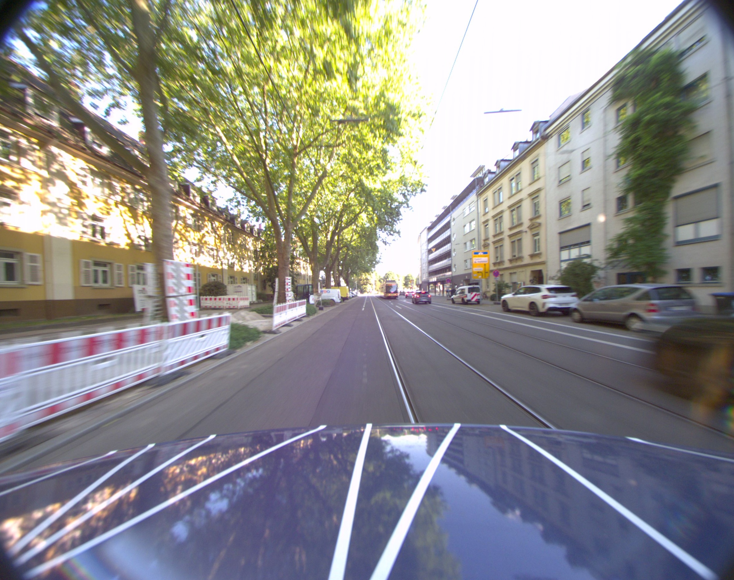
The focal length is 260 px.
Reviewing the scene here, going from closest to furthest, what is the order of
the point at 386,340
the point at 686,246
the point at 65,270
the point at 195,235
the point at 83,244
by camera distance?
the point at 386,340 → the point at 686,246 → the point at 65,270 → the point at 83,244 → the point at 195,235

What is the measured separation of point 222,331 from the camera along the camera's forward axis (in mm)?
6566

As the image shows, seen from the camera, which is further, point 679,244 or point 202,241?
point 202,241

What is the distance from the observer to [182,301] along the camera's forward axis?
7.90 meters

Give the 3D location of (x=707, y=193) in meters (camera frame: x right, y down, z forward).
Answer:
(15.48, -4.37, 11.74)

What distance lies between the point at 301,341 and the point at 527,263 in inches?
958

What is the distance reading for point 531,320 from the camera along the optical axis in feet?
41.6

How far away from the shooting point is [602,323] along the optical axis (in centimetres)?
982

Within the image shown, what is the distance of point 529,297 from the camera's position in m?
14.0

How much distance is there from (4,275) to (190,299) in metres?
12.5

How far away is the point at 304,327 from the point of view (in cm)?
1295

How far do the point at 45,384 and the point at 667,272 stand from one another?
866 inches

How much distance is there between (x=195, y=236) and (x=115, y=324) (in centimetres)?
1470

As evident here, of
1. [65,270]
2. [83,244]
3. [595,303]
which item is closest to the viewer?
[595,303]

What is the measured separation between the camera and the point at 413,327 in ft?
36.6

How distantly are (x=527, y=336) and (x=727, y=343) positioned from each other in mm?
5461

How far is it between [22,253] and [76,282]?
2.73 m

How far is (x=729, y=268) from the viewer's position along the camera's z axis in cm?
1099

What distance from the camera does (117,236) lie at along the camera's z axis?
1795cm

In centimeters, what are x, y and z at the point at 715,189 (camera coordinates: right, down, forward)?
(1550, -446, 1147)

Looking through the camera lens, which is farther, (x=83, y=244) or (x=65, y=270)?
(x=83, y=244)

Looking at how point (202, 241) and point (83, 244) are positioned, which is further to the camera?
point (202, 241)

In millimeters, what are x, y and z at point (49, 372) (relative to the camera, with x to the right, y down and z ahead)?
(-3800, 989, 3138)
